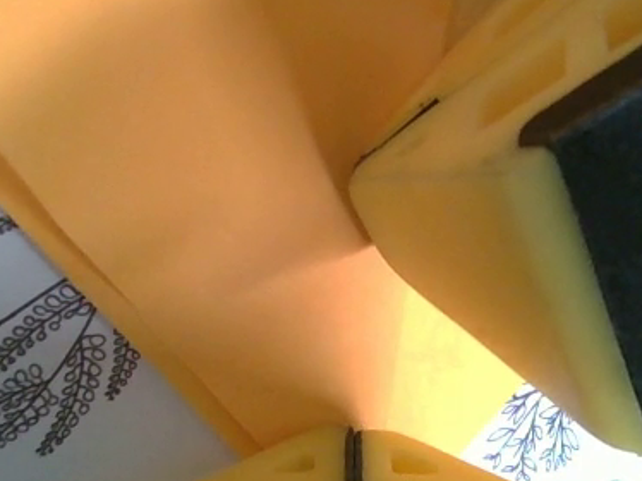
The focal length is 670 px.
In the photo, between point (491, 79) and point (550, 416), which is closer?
point (491, 79)

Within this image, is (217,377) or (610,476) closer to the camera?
(217,377)

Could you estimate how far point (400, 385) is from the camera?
0.098m

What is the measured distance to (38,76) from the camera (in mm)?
69

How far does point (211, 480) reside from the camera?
0.252 feet

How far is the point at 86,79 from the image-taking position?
0.071 m

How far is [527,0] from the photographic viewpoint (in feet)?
0.245

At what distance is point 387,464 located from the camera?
0.080 metres

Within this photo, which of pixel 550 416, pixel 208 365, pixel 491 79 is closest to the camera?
pixel 491 79

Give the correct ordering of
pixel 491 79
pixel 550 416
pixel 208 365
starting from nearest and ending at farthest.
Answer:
pixel 491 79 → pixel 208 365 → pixel 550 416

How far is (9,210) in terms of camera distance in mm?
71

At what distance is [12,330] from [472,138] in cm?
5.3

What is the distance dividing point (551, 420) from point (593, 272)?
0.072 meters

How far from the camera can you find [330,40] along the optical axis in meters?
0.084

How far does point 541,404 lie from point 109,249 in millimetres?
76

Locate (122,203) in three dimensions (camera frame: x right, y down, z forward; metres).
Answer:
(-0.022, -0.004, 0.076)

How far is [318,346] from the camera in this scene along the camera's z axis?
9.0 centimetres

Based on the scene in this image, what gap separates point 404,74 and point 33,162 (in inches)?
1.88

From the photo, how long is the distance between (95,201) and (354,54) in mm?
37

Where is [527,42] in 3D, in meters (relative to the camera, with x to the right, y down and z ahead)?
(0.020, -0.019, 0.063)

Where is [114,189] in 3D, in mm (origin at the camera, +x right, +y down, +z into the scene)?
(-23, -6, 75)

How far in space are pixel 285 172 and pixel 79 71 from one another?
0.087ft
